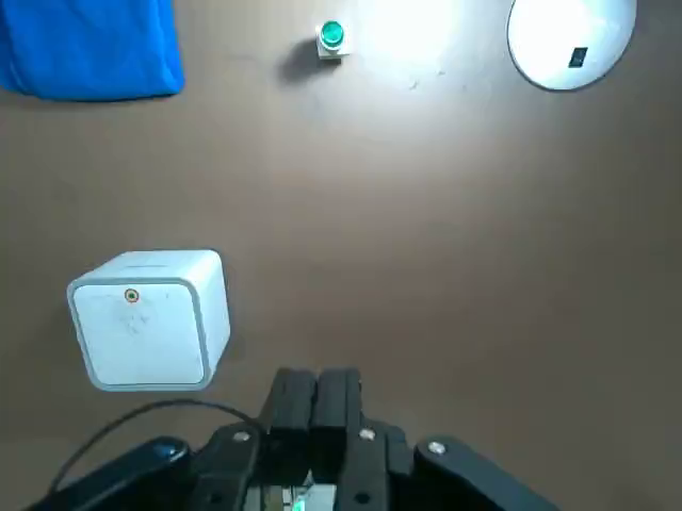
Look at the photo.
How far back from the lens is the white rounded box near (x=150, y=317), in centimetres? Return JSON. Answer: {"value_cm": 46.7}
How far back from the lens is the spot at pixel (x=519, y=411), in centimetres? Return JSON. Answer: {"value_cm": 65.5}
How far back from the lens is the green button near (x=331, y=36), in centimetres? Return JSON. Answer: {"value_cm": 40.6}
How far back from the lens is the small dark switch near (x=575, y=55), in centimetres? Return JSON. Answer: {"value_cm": 45.6}
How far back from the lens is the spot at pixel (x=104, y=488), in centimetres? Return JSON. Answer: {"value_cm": 8.2}
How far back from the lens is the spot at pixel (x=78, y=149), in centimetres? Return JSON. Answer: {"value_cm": 52.0}
